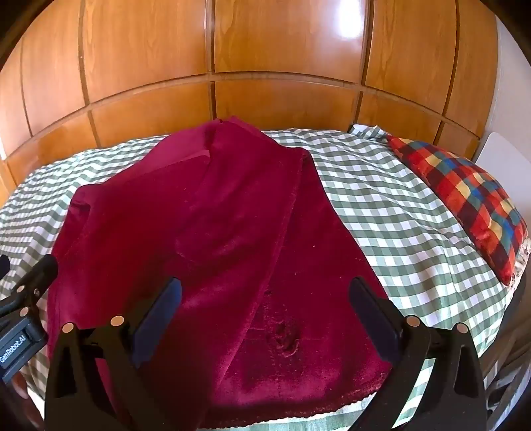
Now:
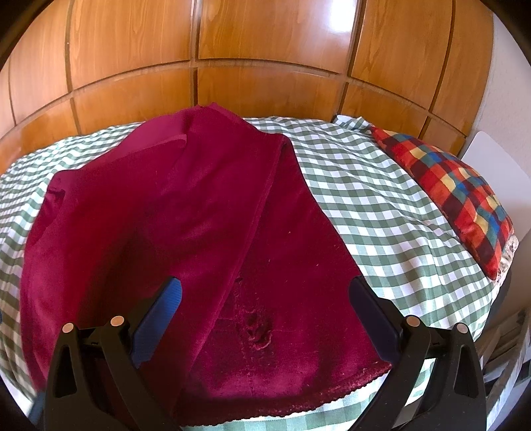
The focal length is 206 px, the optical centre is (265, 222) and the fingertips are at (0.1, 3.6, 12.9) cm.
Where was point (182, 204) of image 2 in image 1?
[208, 219]
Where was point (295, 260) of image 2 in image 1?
[318, 272]
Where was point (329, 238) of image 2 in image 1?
[350, 251]
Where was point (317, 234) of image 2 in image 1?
[339, 247]
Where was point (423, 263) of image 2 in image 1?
[439, 272]
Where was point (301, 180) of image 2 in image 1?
[323, 194]
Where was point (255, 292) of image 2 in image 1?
[283, 304]
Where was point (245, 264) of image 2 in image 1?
[273, 277]
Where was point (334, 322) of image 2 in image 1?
[354, 331]
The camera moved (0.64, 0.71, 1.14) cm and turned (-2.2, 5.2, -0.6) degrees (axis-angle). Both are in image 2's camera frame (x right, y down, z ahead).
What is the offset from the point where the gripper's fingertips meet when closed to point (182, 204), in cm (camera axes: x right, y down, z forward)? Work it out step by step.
In image 1: (208, 219)
Lens distortion: small
With the camera's turn undone = (208, 219) rotated by (2.2, -5.2, 0.6) degrees = (187, 210)
Shift in y = 210 − 204 = 6 px, too small to triangulate
Depth ≈ 21.7 cm
Right of the camera ≈ -9.4 cm
Down from the camera ≈ -2.0 cm
From the fingertips = (right, down, depth) − fingertips = (-9.4, -2.0, 21.7) − (0.1, 3.6, 12.9) = (-9.5, -5.6, 8.8) cm
Is that point where the fingertips would close? no
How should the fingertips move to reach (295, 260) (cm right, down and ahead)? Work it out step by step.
In image 1: (318, 272)
Lens distortion: small
With the camera's turn undone = (318, 272) rotated by (2.2, -5.2, 0.6) degrees = (298, 263)
Shift in x = 298 − 295 = 3 px, too small to triangulate
Depth ≈ 18.4 cm
Right of the camera = (x − centre x) × depth ÷ focal length = (295 − 265) × 18.4 ÷ 206 = 2.7 cm
Down from the camera = (y − centre y) × depth ÷ focal length = (260 − 222) × 18.4 ÷ 206 = 3.4 cm
From the fingertips = (right, down, depth) − fingertips = (2.7, 3.4, 18.4) − (0.1, 3.6, 12.9) = (2.6, -0.2, 5.5) cm
Is that point where the fingertips would close? no
